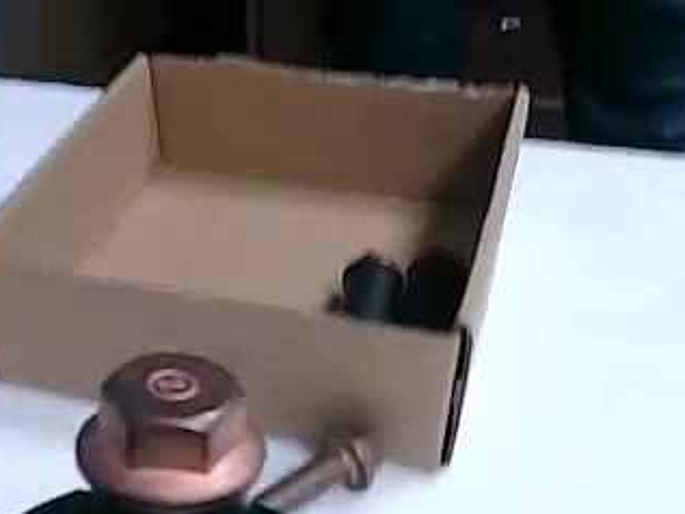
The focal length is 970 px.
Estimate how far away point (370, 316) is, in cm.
30.7
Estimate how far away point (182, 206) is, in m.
0.40
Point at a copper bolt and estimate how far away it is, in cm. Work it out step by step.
Position in the image: (346, 456)
Endpoints: (269, 487), (376, 453)
Size in the image = sqrt((376 - 269)^2 + (487 - 453)^2) = 112 px
True size: about 3.2 cm
Distance = focal length * true size / size in the image = 970 * 3.2 / 112 = 27.7 cm
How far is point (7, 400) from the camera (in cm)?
31.0
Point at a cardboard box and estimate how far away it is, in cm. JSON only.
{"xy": [199, 212], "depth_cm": 39.4}
